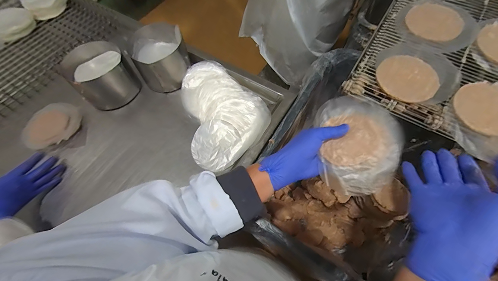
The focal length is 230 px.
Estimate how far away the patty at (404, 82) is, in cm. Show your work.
Opposite edges: (376, 78), (439, 79)
Physical size ≈ 9.7 cm
Apparent size = √((439 - 376)² + (79 - 78)²) = 63 px
Depth = focal length × physical size / apparent size = 230 × 9.7 / 63 = 35.4 cm
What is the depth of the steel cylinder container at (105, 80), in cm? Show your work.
Opposite edges: (75, 47), (127, 104)
Physical size ≈ 20.1 cm
Apparent size = √((127 - 75)² + (104 - 47)²) = 77 px
Depth = focal length × physical size / apparent size = 230 × 20.1 / 77 = 60.0 cm
